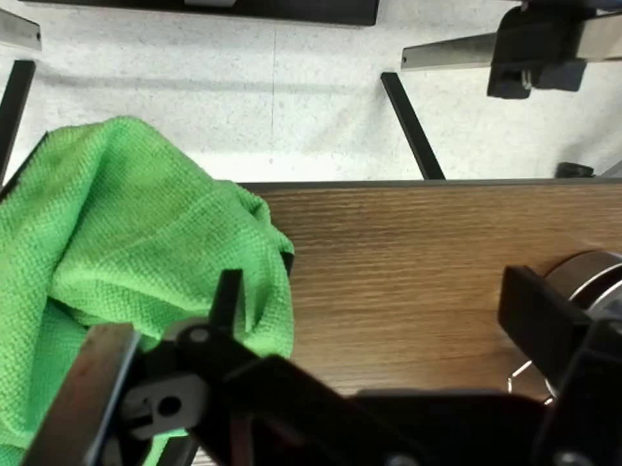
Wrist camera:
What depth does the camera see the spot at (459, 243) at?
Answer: 275 mm.
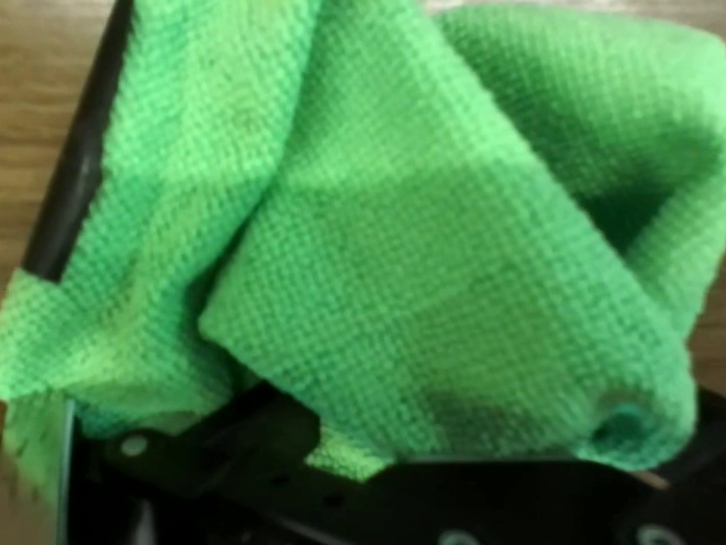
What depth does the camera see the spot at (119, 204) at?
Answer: 100 mm.
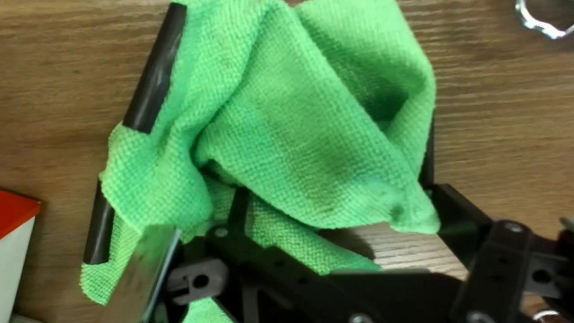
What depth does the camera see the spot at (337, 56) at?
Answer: 140 mm.
